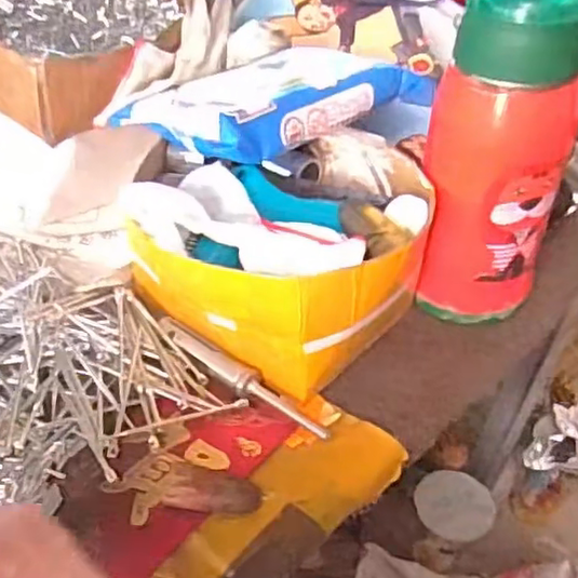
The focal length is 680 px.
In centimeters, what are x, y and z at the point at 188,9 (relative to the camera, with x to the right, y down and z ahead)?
(-6.8, -18.6, 46.7)

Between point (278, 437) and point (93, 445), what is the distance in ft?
0.35

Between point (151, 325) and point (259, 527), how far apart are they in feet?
0.50

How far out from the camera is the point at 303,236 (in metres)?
0.39

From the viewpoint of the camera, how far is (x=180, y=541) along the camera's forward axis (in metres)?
0.35

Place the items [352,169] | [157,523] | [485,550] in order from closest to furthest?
[157,523] < [352,169] < [485,550]

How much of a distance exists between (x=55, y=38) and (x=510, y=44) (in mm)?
339

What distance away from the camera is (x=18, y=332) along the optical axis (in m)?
0.43

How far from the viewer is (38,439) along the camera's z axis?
39.2 cm

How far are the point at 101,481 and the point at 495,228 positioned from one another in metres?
0.27

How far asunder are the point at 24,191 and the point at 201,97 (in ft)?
0.75

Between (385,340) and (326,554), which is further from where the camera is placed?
(326,554)

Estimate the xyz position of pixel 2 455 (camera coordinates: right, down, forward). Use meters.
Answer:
(-0.168, 0.098, 0.384)

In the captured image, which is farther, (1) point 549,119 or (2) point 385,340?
(2) point 385,340

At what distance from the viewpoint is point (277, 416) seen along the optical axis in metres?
0.41

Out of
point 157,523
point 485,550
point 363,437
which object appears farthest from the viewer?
point 485,550

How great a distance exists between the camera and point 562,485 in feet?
3.05

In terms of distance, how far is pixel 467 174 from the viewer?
410mm

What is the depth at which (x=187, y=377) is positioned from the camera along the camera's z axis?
16.58 inches

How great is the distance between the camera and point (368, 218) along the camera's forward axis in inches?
15.47

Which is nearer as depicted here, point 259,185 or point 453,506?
point 259,185

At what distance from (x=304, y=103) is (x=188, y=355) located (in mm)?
171

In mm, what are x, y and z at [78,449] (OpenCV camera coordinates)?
(-124, 95, 388)
